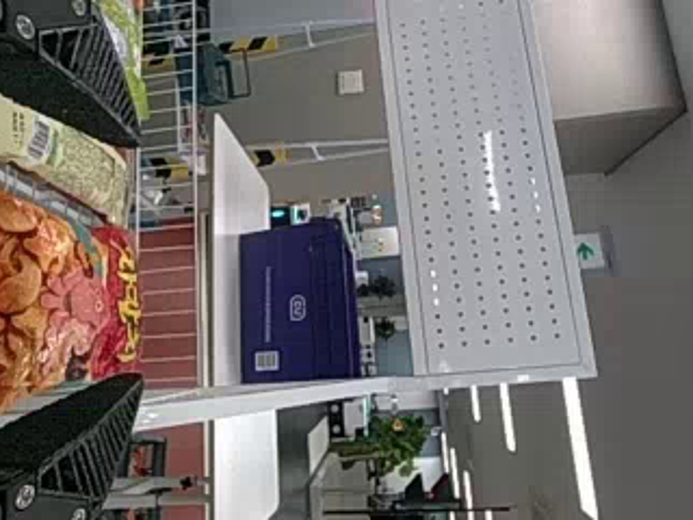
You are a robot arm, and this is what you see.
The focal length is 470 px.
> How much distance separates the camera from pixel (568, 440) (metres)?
The depth is 3.73 metres.
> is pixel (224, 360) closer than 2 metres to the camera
Yes
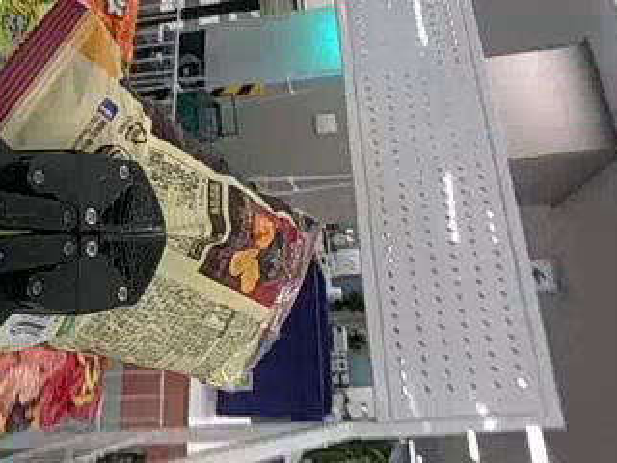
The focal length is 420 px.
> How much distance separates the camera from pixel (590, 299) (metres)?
The depth is 2.57 metres.
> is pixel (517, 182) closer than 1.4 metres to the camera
No
